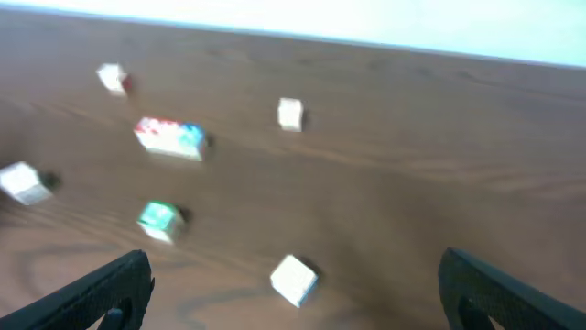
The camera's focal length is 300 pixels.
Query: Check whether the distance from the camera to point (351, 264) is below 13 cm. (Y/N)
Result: N
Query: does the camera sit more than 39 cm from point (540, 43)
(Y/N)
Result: Y
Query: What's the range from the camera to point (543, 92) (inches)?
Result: 20.2 in
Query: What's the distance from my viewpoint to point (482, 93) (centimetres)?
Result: 51.3 cm
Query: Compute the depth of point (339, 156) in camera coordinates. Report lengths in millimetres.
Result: 418 mm
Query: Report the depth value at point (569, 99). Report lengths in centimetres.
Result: 50.0 cm
